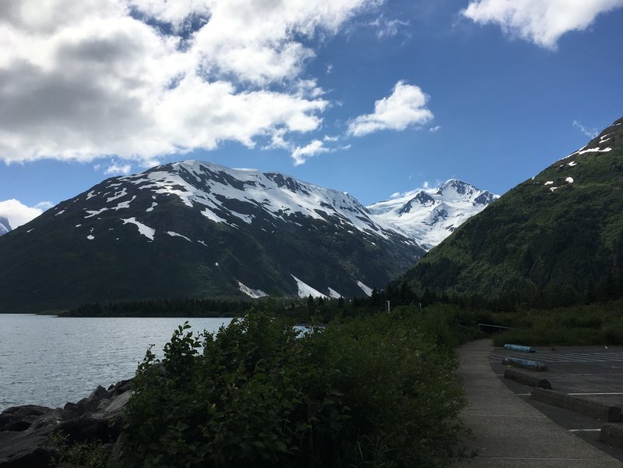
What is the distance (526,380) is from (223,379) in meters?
14.0

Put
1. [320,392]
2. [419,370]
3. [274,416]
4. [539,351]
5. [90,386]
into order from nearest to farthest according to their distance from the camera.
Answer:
1. [274,416]
2. [320,392]
3. [419,370]
4. [539,351]
5. [90,386]

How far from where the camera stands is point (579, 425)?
1147 centimetres

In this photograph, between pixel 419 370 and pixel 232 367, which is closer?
pixel 232 367

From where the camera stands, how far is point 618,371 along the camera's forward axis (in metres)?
21.4

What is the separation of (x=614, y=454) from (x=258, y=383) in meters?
7.44

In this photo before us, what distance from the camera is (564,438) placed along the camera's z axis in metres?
10.4

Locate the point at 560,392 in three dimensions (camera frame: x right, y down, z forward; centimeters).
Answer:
(788, 502, 1542)

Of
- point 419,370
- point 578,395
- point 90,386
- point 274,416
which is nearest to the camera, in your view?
point 274,416

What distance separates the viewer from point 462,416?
12.7 meters

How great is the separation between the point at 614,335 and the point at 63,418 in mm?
37791

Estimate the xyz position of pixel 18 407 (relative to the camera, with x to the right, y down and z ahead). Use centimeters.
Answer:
(-1471, 869, 2442)

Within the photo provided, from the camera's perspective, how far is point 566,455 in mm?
9305

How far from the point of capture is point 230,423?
235 inches

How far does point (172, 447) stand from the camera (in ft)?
19.7

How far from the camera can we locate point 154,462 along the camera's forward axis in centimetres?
573

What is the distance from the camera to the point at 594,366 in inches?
923

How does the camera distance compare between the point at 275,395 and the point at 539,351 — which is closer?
the point at 275,395

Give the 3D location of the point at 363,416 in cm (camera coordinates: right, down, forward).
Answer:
(82, 289, 771)

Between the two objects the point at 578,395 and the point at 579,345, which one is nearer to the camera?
the point at 578,395

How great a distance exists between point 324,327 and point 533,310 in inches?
2762

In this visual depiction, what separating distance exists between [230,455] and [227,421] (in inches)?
15.2

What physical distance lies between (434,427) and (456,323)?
39469mm
